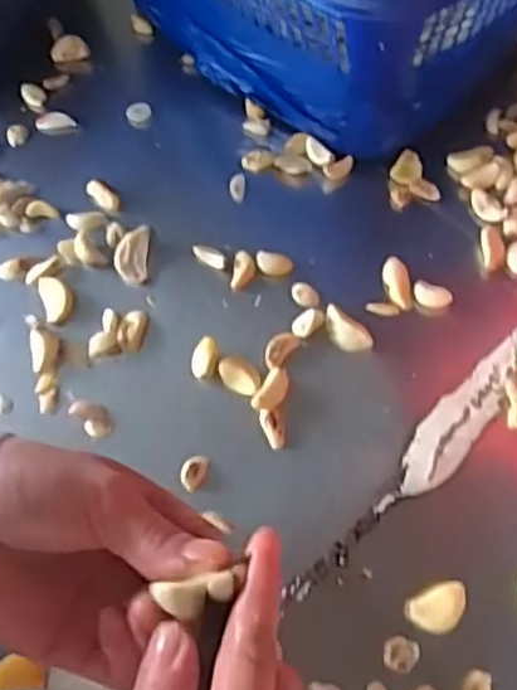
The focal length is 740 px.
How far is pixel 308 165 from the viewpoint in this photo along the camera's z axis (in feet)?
1.56

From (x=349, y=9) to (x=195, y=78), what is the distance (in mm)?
225

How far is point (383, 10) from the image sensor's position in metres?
0.32

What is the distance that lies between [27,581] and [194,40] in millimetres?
358

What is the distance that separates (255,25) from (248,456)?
0.808ft

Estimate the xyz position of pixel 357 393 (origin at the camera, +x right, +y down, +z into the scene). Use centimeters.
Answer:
(5.4, 2.5, 40.8)

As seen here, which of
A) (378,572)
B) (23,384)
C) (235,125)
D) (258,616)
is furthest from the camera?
(235,125)

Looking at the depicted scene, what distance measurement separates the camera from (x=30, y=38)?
532mm

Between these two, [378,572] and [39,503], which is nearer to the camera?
[39,503]

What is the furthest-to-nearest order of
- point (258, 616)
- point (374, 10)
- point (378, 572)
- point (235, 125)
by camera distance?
point (235, 125), point (378, 572), point (374, 10), point (258, 616)

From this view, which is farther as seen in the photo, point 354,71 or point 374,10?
point 354,71

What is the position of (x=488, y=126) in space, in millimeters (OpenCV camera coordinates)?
(154, -146, 474)

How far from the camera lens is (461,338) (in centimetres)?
41.3

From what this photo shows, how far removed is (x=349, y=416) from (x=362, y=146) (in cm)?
17.5

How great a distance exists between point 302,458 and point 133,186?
21.7cm

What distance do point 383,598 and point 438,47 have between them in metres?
0.29

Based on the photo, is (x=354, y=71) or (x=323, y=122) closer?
(x=354, y=71)

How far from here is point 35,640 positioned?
0.949 feet

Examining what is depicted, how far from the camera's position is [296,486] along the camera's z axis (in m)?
0.39

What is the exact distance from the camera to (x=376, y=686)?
0.36 meters

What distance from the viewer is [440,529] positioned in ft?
1.26

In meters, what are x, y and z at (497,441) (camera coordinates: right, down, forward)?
(0.125, 0.049, 0.393)

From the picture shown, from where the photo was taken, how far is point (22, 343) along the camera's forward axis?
1.465 ft
